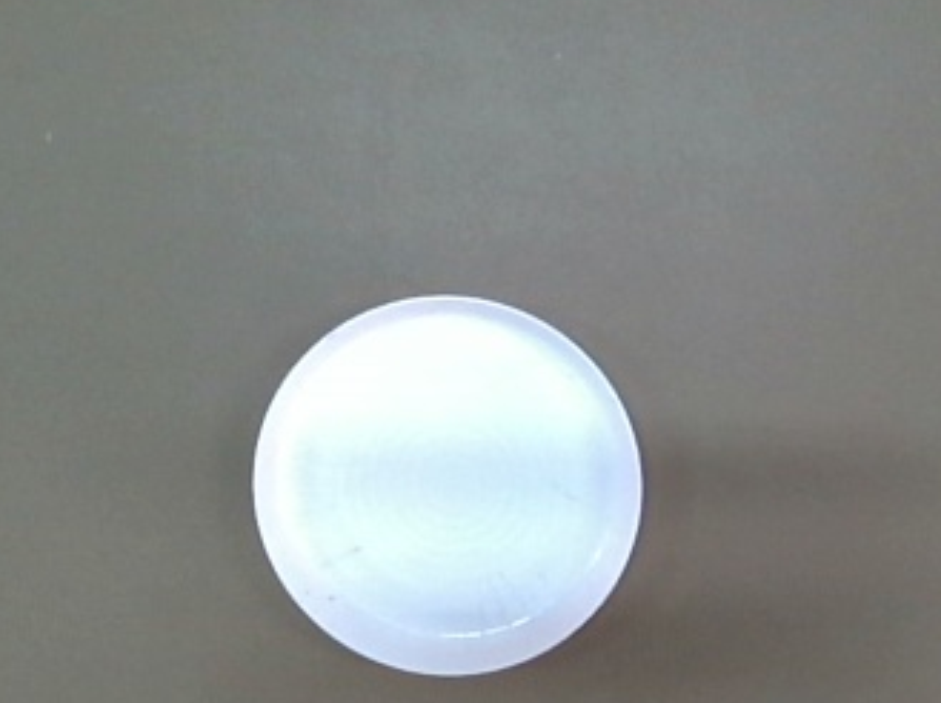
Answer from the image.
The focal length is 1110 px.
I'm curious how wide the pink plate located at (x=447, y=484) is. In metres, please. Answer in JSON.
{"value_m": 0.185}

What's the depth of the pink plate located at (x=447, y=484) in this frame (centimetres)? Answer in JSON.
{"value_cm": 53.9}

